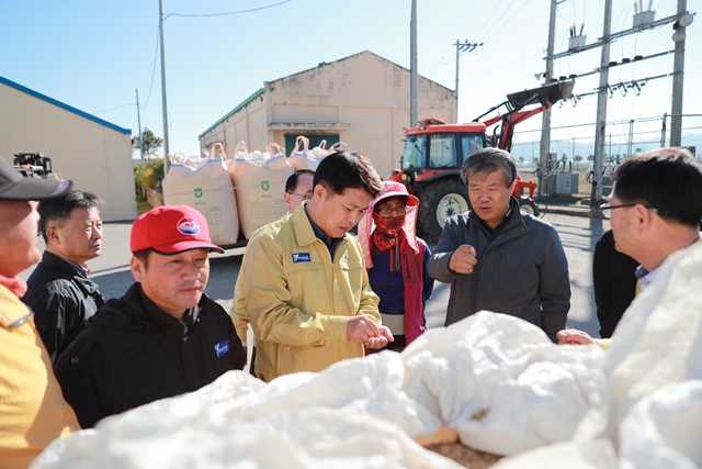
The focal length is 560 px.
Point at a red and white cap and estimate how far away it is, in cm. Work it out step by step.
Pixel: (171, 231)
Endpoints: (132, 230), (208, 232)
Apparent size = sqrt((208 - 132)**2 + (232 - 230)**2) = 76 px
Physical size ~ 17.6 cm
Distance = focal length * physical size / apparent size = 560 * 17.6 / 76 = 129.7 cm
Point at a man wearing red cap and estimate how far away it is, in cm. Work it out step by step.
Pixel: (154, 324)
Endpoints: (92, 425), (206, 223)
Apparent size = sqrt((206 - 92)**2 + (425 - 223)**2) = 232 px
Physical size ~ 52.5 cm
Distance = focal length * physical size / apparent size = 560 * 52.5 / 232 = 126.7 cm
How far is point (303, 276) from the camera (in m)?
1.49
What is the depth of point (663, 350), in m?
0.82
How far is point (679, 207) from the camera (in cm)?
114.6
